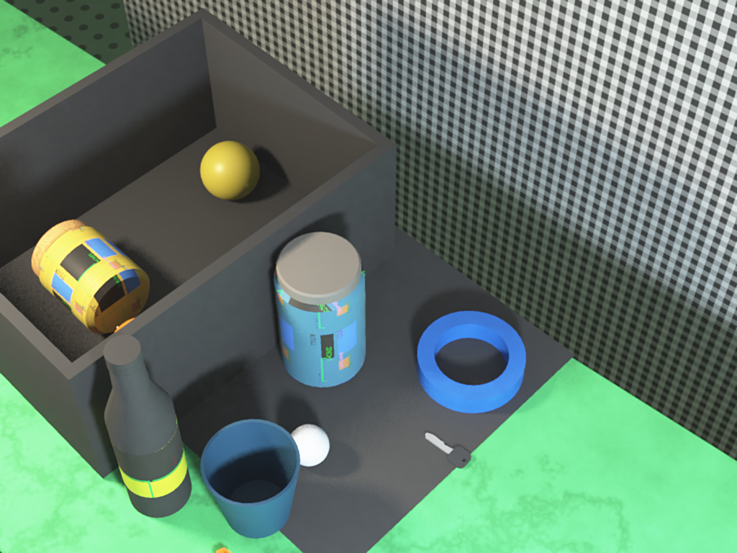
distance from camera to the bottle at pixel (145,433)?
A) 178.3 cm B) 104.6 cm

B)

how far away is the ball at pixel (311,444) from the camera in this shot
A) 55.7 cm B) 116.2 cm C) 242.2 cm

B)

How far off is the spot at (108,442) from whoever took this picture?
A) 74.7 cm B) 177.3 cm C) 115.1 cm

C)

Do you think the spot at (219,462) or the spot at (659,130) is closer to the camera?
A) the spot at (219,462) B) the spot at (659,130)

A)

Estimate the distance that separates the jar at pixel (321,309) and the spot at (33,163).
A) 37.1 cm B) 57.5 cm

A)

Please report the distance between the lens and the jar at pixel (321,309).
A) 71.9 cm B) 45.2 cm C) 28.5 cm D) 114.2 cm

D)

